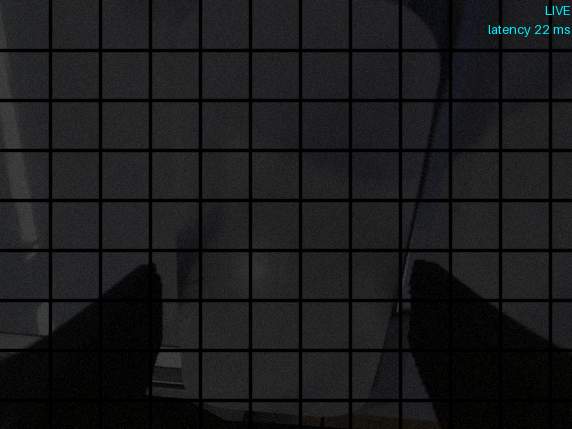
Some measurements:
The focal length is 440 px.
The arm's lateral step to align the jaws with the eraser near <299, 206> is 0.4 centimetres right.
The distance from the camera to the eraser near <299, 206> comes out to 11.0 centimetres.
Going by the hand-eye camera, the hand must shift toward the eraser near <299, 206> up.
